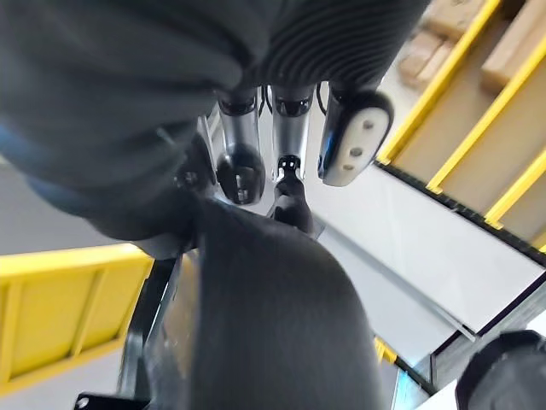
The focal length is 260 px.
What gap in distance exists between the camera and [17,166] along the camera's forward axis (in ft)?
0.165

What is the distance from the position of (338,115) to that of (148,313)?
12.7 centimetres

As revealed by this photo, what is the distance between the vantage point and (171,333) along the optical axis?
6.6 cm

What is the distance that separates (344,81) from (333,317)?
0.060 m

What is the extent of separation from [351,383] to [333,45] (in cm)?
7.3

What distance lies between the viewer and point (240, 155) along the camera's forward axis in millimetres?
123

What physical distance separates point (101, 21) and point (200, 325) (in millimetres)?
53

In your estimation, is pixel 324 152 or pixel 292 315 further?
pixel 324 152

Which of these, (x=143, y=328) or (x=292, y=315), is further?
(x=143, y=328)

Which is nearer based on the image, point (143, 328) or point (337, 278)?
point (337, 278)

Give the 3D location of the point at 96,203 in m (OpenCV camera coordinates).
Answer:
(-0.040, -0.003, 0.061)

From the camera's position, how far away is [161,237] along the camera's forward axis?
79 millimetres

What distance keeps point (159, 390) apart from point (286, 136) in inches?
4.53

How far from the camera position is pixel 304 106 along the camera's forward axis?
0.119 metres

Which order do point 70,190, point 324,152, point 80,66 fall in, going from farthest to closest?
point 324,152, point 70,190, point 80,66

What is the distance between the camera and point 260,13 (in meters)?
0.042

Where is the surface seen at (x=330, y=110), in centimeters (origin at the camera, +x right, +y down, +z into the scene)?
(2.1, -3.4, 8.4)

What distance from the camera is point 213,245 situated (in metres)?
0.068

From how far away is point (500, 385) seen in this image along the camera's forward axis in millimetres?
242

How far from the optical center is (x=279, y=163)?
5.74 inches

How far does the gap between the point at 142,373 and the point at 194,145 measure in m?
0.134

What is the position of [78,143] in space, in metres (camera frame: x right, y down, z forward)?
(-0.034, -0.013, 0.047)

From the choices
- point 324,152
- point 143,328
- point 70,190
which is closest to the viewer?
point 70,190
